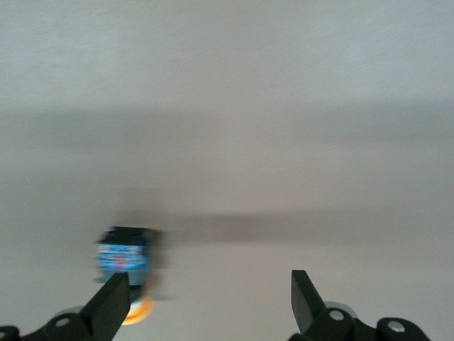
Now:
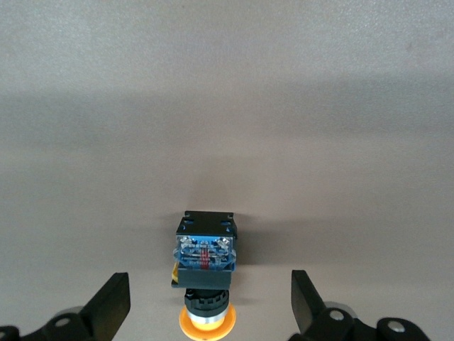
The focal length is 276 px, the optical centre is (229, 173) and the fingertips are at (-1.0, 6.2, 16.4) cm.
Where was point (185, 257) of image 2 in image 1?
[103, 260]
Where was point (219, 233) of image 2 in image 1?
[132, 243]
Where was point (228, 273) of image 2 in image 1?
[137, 272]
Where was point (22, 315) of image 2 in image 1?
out of view
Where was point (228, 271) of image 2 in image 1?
[139, 271]
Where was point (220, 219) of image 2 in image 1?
[134, 233]
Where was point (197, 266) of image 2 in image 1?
[113, 266]
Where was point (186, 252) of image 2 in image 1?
[104, 256]
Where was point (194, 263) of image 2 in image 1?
[111, 264]
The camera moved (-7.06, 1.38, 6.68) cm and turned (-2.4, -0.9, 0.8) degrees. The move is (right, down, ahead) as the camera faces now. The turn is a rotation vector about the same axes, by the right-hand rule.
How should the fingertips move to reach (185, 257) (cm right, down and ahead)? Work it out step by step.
Match in image 1: (103, 260)
Lens distortion: small
With the camera's turn undone = (103, 260) rotated by (2.4, 0.9, -0.8) degrees = (111, 249)
Shift in x = 111 - 185 = -74 px
Pixels from centre = 111 - 229 = -118 px
Depth = (focal length * move right - pixels from centre * move ahead) / shift = (276 * (-7.06) - (-118) * 6.68) / (-74) = (-1948.56 - (-788.24)) / (-74) = -1160.32 / (-74) = 15.7 cm
Right of the camera = (x - centre x) * depth / focal length = (185 - 229) * 15.7 / 276 = -2.5 cm
Down from the camera = (y - centre y) * depth / focal length = (257 - 173) * 15.7 / 276 = 4.8 cm
From the fingertips = (right, down, depth) - fingertips = (-2.5, 4.8, 15.7) - (-1.0, 6.2, 16.4) = (-1.5, -1.4, -0.7) cm
Between the fingers? maybe
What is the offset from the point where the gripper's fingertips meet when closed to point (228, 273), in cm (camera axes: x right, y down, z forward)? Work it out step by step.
Match in image 1: (137, 272)
Lens distortion: small
With the camera's turn undone = (137, 272) rotated by (2.4, 0.9, -0.8) degrees = (144, 260)
Shift in x = 144 - 228 = -84 px
Pixels from centre = 144 - 229 = -85 px
Depth = (focal length * move right - pixels from centre * move ahead) / shift = (276 * (-7.06) - (-85) * 6.68) / (-84) = (-1948.56 - (-567.8)) / (-84) = -1380.76 / (-84) = 16.4 cm
Right of the camera = (x - centre x) * depth / focal length = (228 - 229) * 16.4 / 276 = -0.1 cm
Down from the camera = (y - centre y) * depth / focal length = (273 - 173) * 16.4 / 276 = 5.9 cm
From the fingertips = (right, down, depth) - fingertips = (-0.1, 5.9, 16.4) - (-1.0, 6.2, 16.4) = (0.9, -0.3, 0.0) cm
Between the fingers? yes
